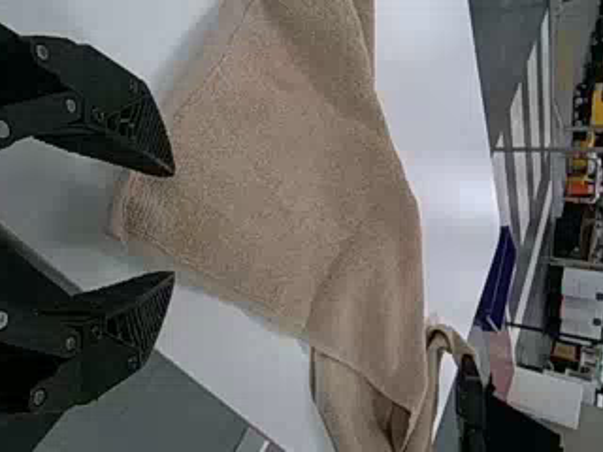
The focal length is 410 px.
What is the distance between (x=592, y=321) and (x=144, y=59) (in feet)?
30.851

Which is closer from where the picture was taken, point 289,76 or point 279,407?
point 289,76

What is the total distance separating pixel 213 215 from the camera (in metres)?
0.254

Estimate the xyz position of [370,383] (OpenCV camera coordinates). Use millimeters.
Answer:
(72, 165, 426)

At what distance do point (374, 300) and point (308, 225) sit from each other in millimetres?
111

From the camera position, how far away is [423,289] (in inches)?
15.85

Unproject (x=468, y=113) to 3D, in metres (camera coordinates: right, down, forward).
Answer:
(0.257, -0.173, 0.616)

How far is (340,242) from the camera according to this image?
1.127ft

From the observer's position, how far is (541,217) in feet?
21.873

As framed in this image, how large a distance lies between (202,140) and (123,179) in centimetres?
5.2

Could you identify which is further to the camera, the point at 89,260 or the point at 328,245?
the point at 328,245

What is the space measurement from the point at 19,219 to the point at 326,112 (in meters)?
0.214

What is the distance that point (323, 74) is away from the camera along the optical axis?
0.303 meters

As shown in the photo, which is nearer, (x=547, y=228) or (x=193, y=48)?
(x=193, y=48)

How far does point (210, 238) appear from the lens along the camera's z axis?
25.4cm

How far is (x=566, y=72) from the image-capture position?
695.2 cm

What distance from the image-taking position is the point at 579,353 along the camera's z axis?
25.104 ft

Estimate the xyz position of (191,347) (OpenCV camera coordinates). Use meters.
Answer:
(-0.068, 0.076, 0.257)

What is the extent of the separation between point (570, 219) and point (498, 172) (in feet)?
17.459

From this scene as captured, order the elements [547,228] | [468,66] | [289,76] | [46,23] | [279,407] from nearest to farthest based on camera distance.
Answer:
[46,23], [289,76], [279,407], [468,66], [547,228]

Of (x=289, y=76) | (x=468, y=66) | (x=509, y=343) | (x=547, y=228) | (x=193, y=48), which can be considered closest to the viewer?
(x=193, y=48)

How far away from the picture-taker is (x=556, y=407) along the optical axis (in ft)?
16.719

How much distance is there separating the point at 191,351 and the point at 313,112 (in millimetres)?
187
